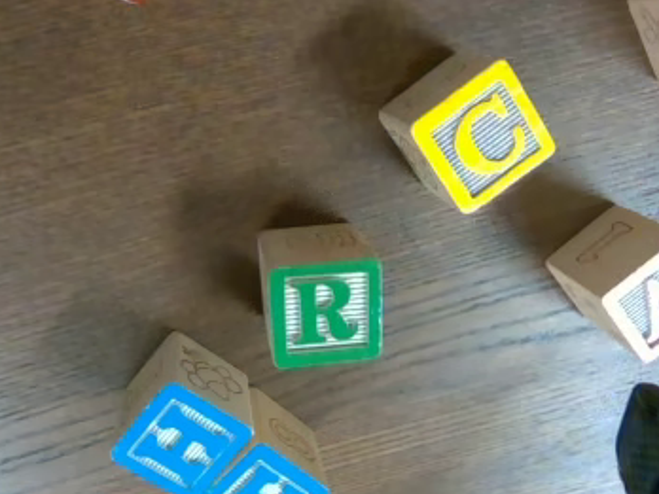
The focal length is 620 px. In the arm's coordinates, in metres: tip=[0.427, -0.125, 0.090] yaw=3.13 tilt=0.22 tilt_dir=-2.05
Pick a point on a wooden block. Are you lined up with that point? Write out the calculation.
Wooden block: at (629, 271)
Spot straight below the gripper: (243, 243)
Gap right in the picture ≈ 0.108 m
Gap up in the picture ≈ -0.001 m
Picture right, in the arm's axes = (cos(yaw), sin(yaw)) = (cos(3.13), sin(3.13)) = (-1.000, 0.012)
Picture up, in the arm's axes = (-sin(yaw), cos(yaw)) = (-0.012, -1.000)
Move = gap right × picture right + gap up × picture up = 0.108 × (-1.000, 0.012) + (-0.001) × (-0.012, -1.000) = (-0.108, 0.002) m
New position = tip + move = (0.427, -0.125) + (-0.108, 0.002) = (0.319, -0.123) m
Length of the move = √((-0.108)² + 0.002²) = 0.108 m
Lined up (within 0.02 m)? 0.108 ≥ 0.02, so no
